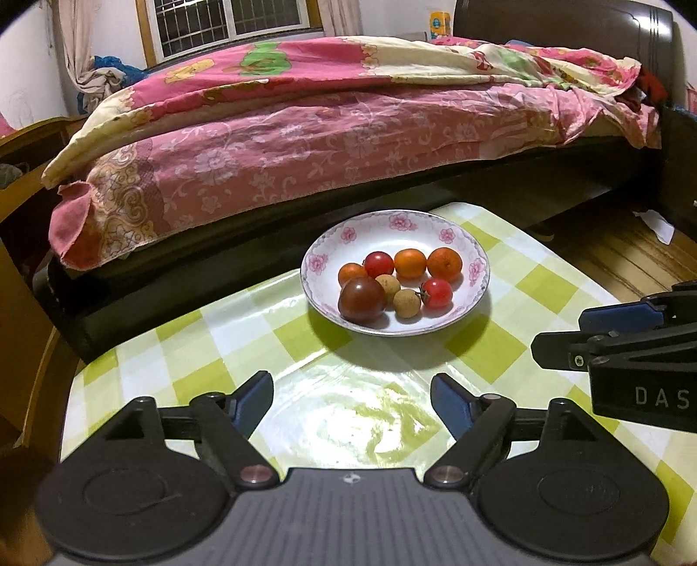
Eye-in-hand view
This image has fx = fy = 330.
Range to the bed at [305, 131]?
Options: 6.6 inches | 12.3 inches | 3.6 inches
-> 12.3 inches
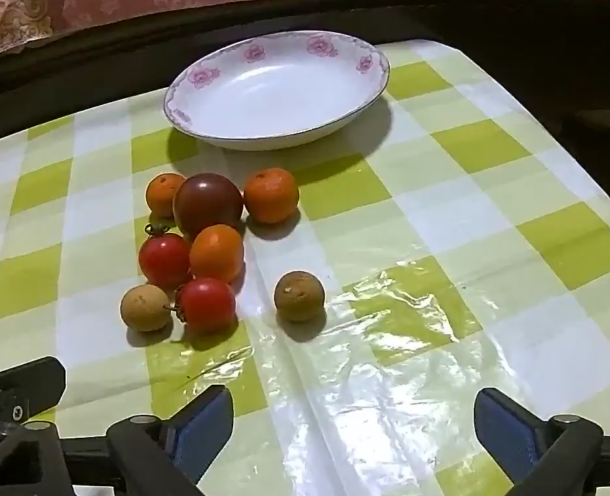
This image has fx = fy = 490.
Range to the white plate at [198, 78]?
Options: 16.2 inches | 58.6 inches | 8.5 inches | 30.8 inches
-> 16.2 inches
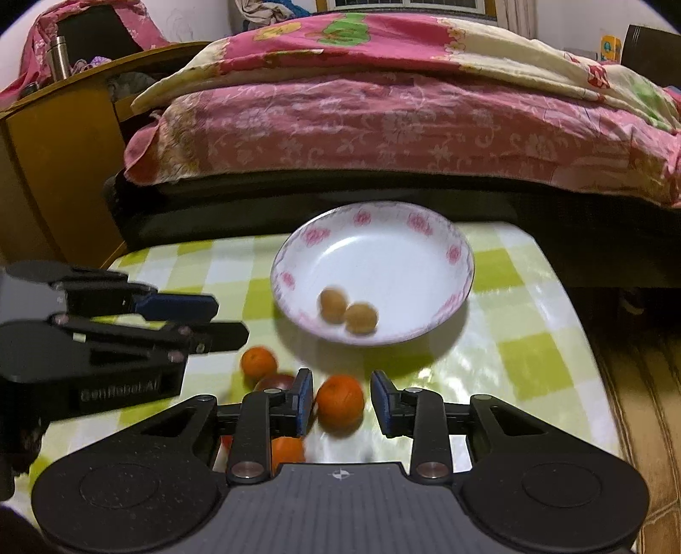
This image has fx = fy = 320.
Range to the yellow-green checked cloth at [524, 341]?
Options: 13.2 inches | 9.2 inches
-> 9.2 inches
